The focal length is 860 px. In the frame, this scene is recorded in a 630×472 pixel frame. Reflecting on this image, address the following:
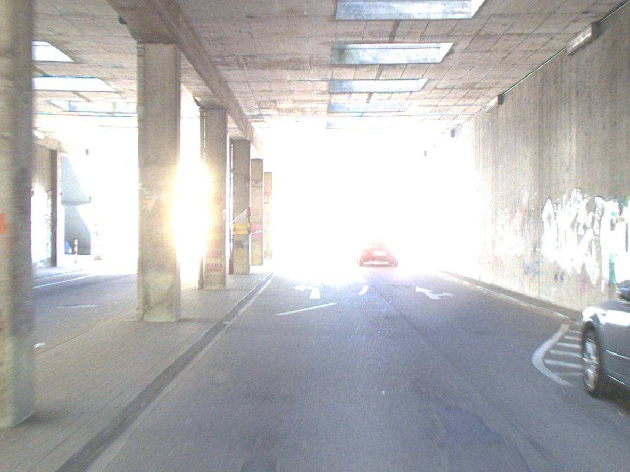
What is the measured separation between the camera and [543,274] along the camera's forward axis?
61.8ft

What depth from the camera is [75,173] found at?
39356 mm

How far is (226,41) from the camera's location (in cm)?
1603

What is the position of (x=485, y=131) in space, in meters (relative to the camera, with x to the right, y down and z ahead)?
(5.06, -2.96, 25.34)

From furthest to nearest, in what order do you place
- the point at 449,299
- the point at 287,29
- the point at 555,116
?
the point at 449,299 > the point at 555,116 > the point at 287,29

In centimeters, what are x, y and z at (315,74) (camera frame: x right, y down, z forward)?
(1, -349, 1943)

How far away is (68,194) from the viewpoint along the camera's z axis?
1624 inches

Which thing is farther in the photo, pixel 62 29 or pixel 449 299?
pixel 449 299

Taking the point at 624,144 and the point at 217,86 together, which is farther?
the point at 217,86

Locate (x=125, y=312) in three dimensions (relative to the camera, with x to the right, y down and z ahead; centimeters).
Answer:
(-344, 133, 1571)

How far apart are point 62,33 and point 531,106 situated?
10462mm

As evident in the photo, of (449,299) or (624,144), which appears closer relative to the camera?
(624,144)

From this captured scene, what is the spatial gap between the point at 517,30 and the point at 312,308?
6.36 m

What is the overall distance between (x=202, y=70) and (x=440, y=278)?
46.3 ft

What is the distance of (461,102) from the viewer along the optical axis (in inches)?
957

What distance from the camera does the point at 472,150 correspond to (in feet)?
89.5

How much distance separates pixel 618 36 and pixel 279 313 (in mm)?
7440

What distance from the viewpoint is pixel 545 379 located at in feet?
29.4

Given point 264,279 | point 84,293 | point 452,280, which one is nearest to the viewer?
point 84,293

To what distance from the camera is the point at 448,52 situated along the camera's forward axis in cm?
1737

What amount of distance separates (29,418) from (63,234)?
36766mm

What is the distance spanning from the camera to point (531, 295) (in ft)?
64.2

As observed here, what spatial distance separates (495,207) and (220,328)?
12.7 metres
